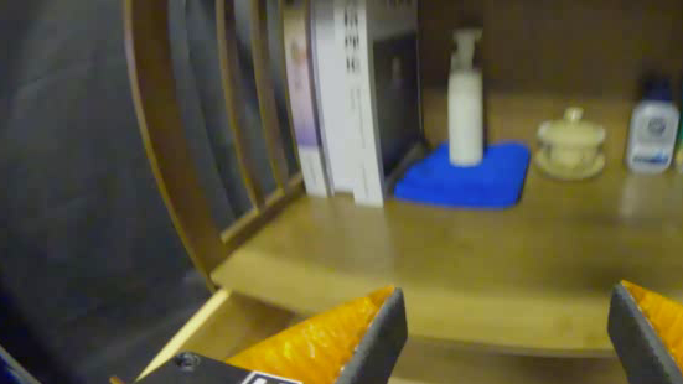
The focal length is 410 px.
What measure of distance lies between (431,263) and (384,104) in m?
0.20

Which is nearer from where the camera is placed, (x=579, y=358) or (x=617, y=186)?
(x=579, y=358)

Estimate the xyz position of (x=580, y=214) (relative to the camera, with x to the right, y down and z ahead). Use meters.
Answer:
(0.242, 0.033, 0.366)

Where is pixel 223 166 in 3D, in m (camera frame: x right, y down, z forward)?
(-0.424, -0.086, 1.394)

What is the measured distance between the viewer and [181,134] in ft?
1.10

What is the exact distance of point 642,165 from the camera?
41.4 centimetres

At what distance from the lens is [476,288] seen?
30.7cm

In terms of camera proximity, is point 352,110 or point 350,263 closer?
point 350,263

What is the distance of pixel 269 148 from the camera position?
1.501 feet

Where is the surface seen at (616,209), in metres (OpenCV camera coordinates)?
(0.285, 0.029, 0.358)

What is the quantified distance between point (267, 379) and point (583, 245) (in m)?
0.33

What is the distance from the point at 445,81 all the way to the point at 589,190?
0.26 metres

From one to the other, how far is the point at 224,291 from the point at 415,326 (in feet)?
0.64

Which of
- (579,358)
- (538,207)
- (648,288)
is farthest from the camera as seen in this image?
(538,207)

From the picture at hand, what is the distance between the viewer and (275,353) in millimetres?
112

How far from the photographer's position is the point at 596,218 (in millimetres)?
352

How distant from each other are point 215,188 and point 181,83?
1.458ft

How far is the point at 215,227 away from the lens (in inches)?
15.11

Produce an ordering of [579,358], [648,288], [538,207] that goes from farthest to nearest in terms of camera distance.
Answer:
[538,207], [579,358], [648,288]

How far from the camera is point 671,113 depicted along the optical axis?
1.189 ft

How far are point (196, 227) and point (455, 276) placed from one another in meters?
0.24

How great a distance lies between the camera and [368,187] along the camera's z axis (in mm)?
457
